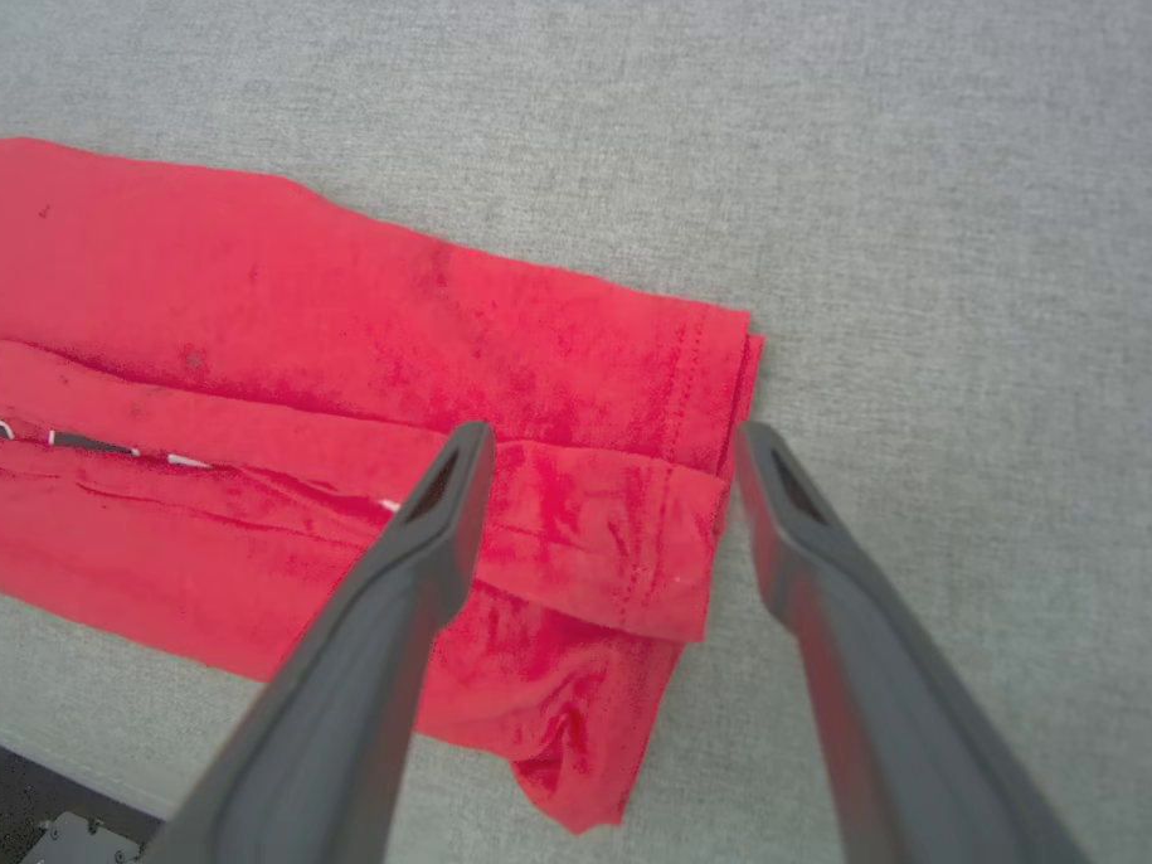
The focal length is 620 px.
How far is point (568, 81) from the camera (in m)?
0.201
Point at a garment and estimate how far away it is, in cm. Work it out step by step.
Location: (152, 364)
Edge pixels: (171, 651), (305, 190)
Span in pixels = √((305 − 171)² + (651 − 190)²) = 480 px
Real span ≈ 14.6 cm
Distance from the camera = focal length × real span ÷ span in pixels = 620 × 14.6 ÷ 480 = 18.9 cm
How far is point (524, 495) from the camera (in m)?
0.152
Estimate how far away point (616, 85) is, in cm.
19.8
